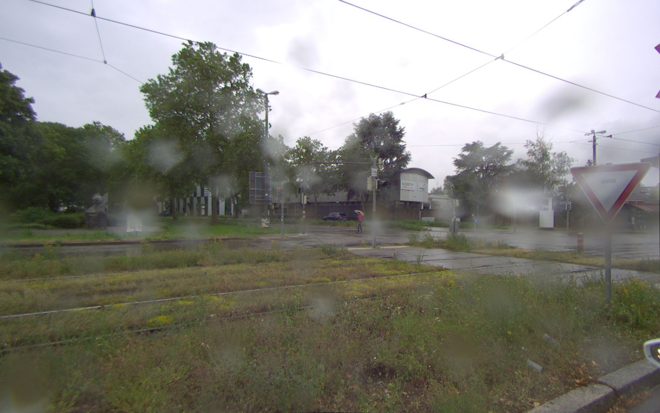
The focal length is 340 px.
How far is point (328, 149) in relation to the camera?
5754 cm

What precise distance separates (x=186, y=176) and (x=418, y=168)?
1588 inches

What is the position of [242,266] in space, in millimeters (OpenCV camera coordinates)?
(-2255, 1380, 8522)

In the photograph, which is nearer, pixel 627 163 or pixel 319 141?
pixel 627 163

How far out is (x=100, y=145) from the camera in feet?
206

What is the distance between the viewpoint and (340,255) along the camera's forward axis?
10.7 meters

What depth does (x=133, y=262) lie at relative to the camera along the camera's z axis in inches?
341

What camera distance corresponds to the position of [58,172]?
136 ft

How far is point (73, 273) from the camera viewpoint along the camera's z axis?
749cm

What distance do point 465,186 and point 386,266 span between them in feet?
154

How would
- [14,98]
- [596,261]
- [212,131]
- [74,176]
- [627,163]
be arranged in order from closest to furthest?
[627,163] < [596,261] < [14,98] < [212,131] < [74,176]

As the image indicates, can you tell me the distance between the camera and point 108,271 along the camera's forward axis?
7.64 m

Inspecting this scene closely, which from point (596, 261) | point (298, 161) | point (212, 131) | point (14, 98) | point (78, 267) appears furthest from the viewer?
point (298, 161)

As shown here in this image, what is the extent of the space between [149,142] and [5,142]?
12319 mm

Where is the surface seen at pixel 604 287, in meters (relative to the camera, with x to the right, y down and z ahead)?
(4.86, 1.34, 6.04)

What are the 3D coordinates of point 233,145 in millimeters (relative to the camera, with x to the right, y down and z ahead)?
(-9162, -5622, 31209)

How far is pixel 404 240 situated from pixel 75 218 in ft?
97.3

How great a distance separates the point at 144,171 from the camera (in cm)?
3757

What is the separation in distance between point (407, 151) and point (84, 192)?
4817cm

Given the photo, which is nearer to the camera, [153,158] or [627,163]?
[627,163]

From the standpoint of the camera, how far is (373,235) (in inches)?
577

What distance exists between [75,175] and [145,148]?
19.1 meters

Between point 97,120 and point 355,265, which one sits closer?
point 355,265
